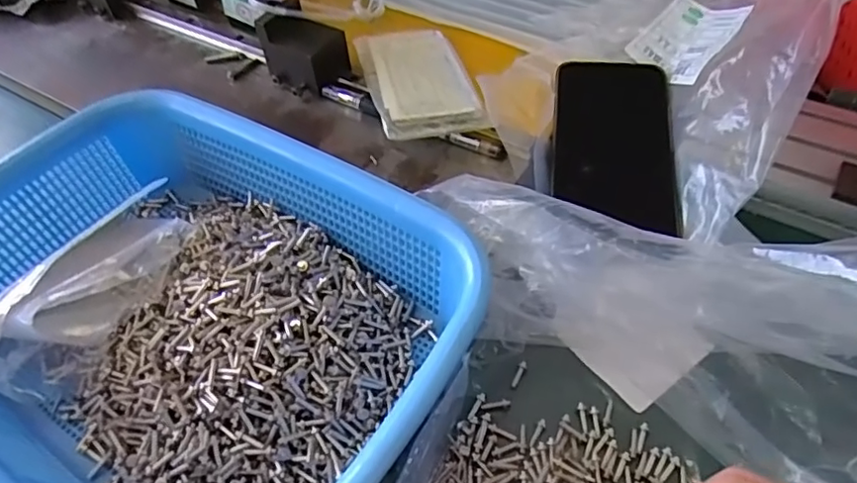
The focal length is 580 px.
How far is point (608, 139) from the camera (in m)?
0.39
